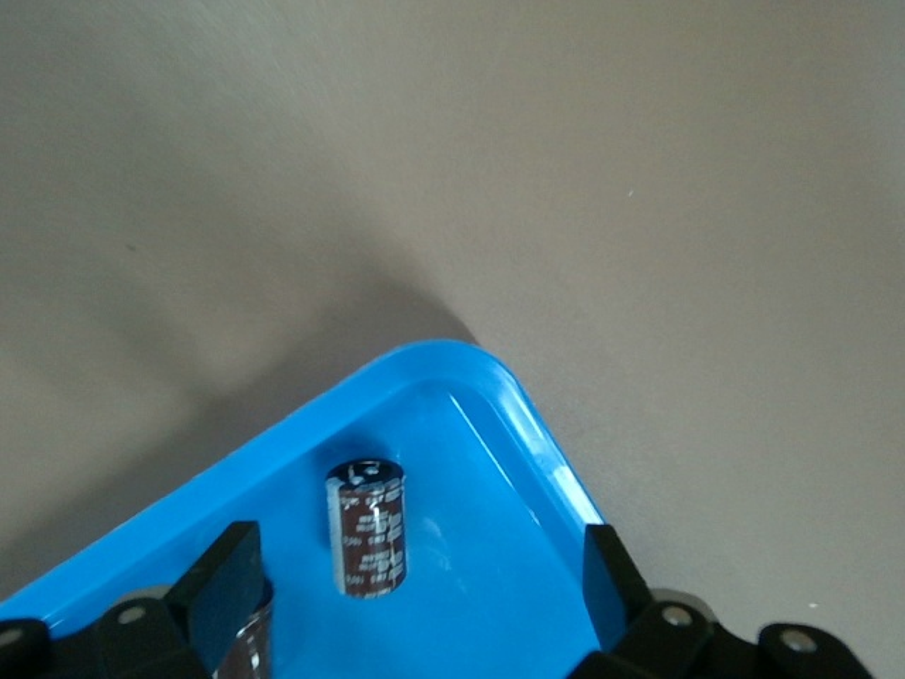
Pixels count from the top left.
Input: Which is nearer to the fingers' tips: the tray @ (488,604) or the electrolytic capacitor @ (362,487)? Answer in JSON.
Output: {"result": "electrolytic capacitor"}
